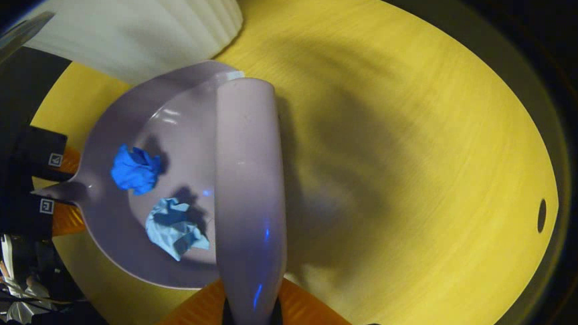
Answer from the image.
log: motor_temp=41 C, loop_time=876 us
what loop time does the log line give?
the log gives a loop time of 876 us.
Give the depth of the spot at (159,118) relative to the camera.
approx. 6.5 inches
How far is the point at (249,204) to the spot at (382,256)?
approx. 4.5 inches
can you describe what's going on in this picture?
a greyish-purple scoop-like dish with two crumpled blue pieces in it is over a yellow table. a long, smooth tool of a similar colour reaches up from the bottom edge, between orange gripper fingers. there's also a white ribbed container at the top left, and some black robot parts with orange bits at the left.
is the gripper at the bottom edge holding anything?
yes, it seems to be holding a long, smooth greyish-purple tool between its orange fingers.
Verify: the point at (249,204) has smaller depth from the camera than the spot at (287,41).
yes
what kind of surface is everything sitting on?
a yellow, wood-look tabletop
